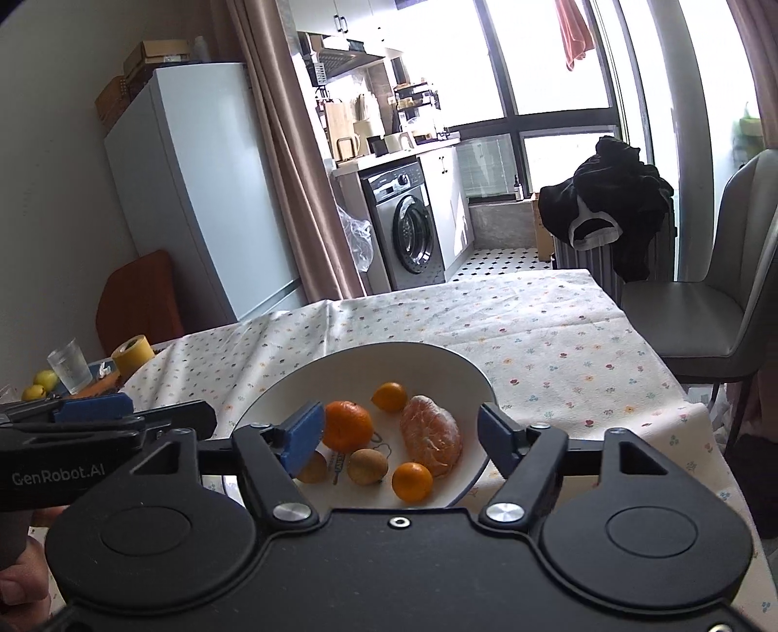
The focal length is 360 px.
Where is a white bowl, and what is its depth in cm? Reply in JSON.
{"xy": [437, 359], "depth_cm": 30.0}
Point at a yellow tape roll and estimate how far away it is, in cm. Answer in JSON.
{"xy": [132, 353], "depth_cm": 50.4}
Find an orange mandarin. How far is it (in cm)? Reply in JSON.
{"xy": [346, 424], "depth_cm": 25.4}
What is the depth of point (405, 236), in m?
1.899
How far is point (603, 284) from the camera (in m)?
1.072
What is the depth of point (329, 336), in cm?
45.6
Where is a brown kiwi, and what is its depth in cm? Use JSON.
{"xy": [367, 466], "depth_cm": 23.0}
